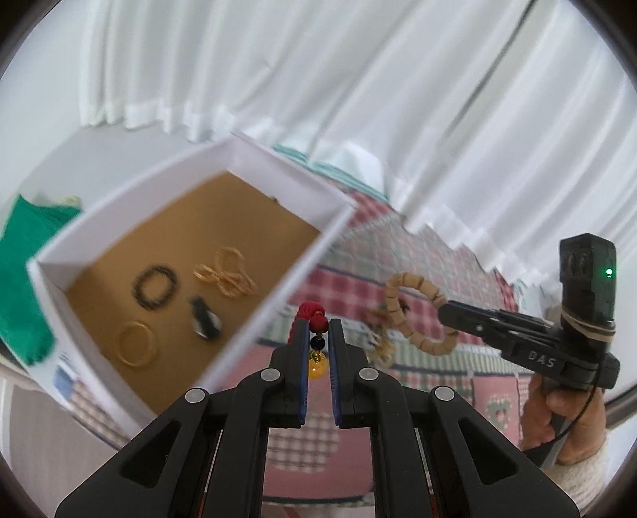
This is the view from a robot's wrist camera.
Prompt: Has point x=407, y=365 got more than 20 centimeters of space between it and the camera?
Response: yes

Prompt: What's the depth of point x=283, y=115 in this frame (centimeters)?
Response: The camera is 52.6 centimeters from point x=283, y=115.

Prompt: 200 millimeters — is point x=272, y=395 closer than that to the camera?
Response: yes

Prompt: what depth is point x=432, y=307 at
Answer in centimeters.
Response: It's roughly 50.3 centimeters from the lens.

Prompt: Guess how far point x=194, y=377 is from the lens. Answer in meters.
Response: The camera is 0.276 meters from point x=194, y=377.

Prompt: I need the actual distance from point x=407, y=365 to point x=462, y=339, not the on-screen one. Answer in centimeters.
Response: That's roughly 18.6 centimeters.

